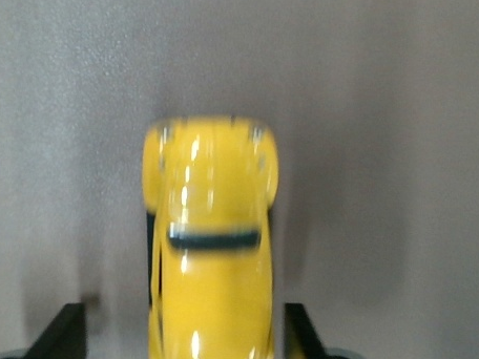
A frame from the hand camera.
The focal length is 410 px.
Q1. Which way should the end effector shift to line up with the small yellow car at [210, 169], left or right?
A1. Right!

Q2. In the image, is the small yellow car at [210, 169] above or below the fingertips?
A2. Above

